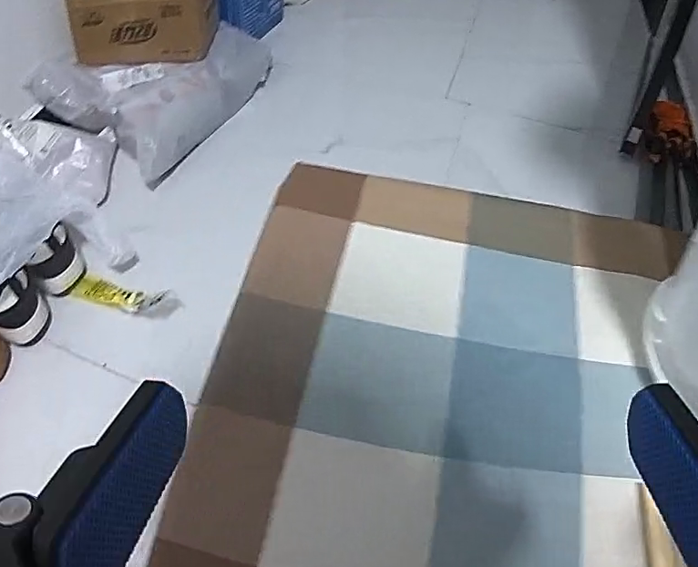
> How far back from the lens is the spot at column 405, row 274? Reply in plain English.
Maybe 29.2 cm.
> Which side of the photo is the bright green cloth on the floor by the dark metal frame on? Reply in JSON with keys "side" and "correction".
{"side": "right", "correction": "The item by the dark metal frame is orange, not bright green."}
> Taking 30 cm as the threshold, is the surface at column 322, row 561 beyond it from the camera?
no
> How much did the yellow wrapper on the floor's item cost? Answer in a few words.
Can't tell from the photo
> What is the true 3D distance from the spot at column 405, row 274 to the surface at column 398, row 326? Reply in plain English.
approx 3.3 cm
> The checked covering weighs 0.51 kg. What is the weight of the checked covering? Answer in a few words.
0.51 kg
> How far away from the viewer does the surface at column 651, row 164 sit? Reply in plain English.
About 98.4 cm from the camera.
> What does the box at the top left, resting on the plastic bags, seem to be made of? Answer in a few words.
Brown cardboard
